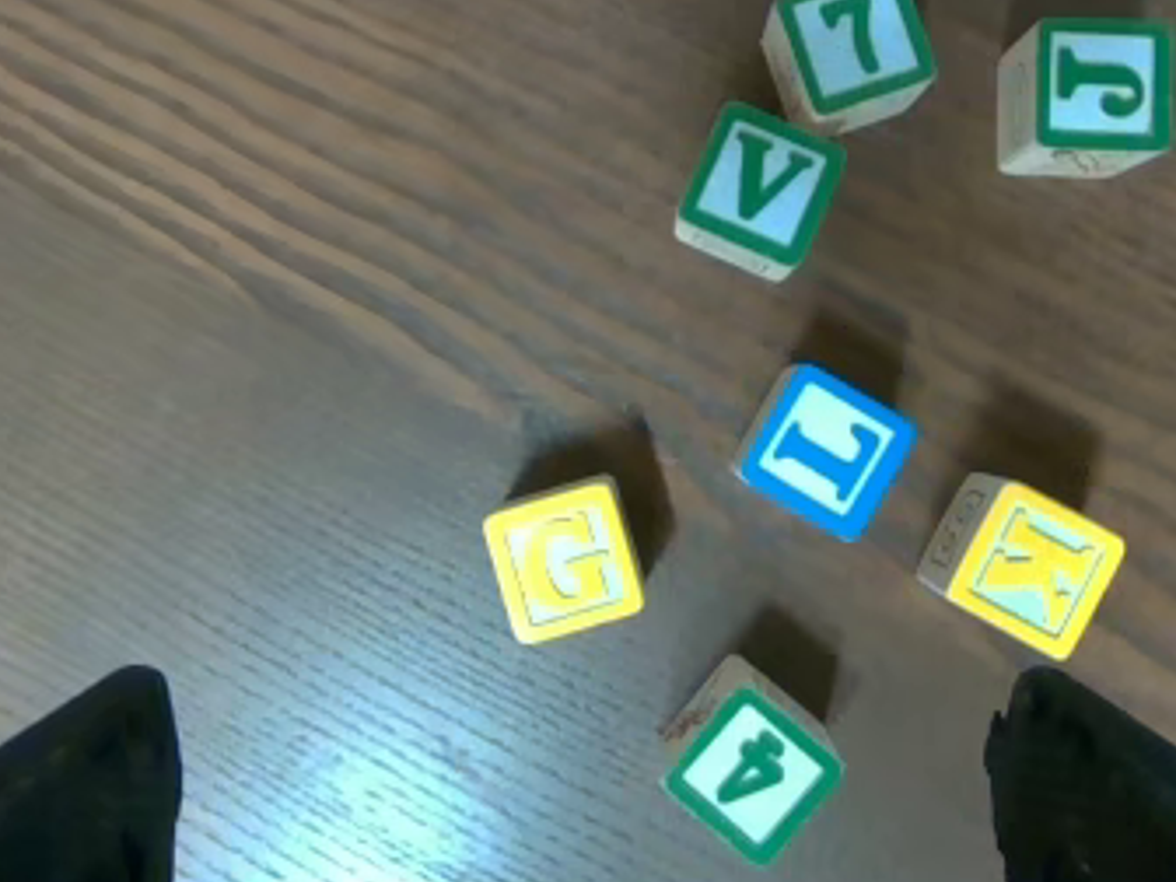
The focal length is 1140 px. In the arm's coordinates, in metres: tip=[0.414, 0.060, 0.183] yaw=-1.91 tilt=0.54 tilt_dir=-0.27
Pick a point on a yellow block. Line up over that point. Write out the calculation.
Yellow block: at (561, 558)
Going straight down, the gripper lands at: (595, 545)
Error right in the picture: about -0.007 m
Error up in the picture: about -0.004 m
Picture right, in the arm's axes = (cos(yaw), sin(yaw)) = (cos(-1.91), sin(-1.91)) = (-0.333, -0.943)
Picture up, in the arm's axes = (-sin(yaw), cos(yaw)) = (0.943, -0.333)
Move = error right * picture right + error up * picture up = -0.007 * (-0.333, -0.943) + (-0.004) * (0.943, -0.333) = (-0.001, 0.008) m
Target = tip + move = (0.414, 0.060) + (-0.001, 0.008) = (0.413, 0.068) m
Distance to move = sqrt((-0.001)^2 + 0.008^2) = 0.008 m
Lined up to begin with (within 0.02 m)? 0.008 < 0.02, so yes
